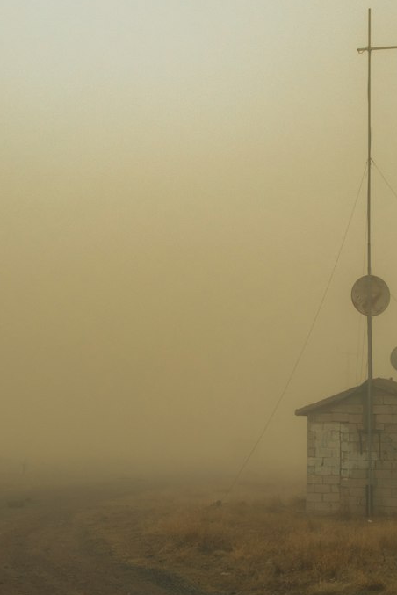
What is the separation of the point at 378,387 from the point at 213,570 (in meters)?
13.1

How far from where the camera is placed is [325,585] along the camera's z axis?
1415 centimetres

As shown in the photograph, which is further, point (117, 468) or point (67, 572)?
point (117, 468)

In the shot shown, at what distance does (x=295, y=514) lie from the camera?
26312 millimetres

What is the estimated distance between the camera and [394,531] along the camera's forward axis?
65.3 feet

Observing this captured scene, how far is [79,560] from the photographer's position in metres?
17.5

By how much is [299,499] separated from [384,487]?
5.03m

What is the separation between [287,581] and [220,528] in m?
5.94

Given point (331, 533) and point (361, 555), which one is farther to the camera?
point (331, 533)

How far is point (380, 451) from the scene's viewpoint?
27141mm

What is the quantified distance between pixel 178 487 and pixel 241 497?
374 inches

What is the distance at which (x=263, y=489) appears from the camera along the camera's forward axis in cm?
4263

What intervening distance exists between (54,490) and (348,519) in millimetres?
19827

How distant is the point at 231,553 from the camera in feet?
58.2

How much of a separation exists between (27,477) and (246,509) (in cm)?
2846

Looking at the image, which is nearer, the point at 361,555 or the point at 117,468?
the point at 361,555

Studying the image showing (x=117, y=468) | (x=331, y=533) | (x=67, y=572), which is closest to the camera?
(x=67, y=572)

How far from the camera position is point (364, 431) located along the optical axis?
2724 centimetres

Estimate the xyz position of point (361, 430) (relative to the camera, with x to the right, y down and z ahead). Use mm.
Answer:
(5949, 4927, 27306)

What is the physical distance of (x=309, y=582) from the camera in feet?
48.3

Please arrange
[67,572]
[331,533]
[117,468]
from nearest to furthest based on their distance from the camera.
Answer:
[67,572] < [331,533] < [117,468]

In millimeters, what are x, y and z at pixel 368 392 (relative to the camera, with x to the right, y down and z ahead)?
(5594, 3215, 24807)

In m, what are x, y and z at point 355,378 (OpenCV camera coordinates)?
(9.30, 4.97, 44.81)
